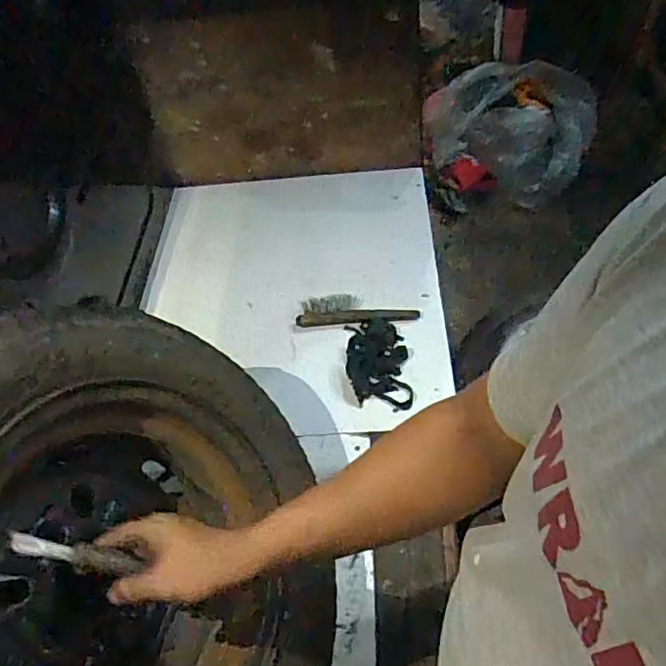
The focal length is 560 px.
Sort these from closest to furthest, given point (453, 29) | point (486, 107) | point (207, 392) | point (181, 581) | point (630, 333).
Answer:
1. point (630, 333)
2. point (181, 581)
3. point (207, 392)
4. point (453, 29)
5. point (486, 107)

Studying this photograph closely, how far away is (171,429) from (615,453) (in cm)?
48.4

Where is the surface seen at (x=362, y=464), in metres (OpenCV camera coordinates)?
(0.024, 0.106, 0.461)

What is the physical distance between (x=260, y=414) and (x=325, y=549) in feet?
0.838

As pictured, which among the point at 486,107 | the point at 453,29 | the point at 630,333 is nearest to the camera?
the point at 630,333

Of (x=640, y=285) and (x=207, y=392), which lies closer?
(x=640, y=285)

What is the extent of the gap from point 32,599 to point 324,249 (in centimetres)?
76.1

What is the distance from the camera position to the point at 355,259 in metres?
1.103

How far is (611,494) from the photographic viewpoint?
0.765ft

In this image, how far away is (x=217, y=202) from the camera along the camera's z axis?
114.6 centimetres

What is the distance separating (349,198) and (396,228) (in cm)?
11.7

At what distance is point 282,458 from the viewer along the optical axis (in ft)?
2.237

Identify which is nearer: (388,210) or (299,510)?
(299,510)

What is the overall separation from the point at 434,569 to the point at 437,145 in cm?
143.4

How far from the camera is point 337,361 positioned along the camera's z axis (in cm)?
92.1

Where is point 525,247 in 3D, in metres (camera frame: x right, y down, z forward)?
(0.596, -0.264, 1.718)

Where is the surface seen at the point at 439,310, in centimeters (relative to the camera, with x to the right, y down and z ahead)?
(18.4, -3.9, 96.7)

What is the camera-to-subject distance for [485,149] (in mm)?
1822

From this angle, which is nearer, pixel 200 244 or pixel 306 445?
pixel 306 445

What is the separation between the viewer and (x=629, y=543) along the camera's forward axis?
222 mm

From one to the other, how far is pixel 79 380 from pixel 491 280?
136.1 cm

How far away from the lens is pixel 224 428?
64.9 cm

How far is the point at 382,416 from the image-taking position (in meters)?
0.856
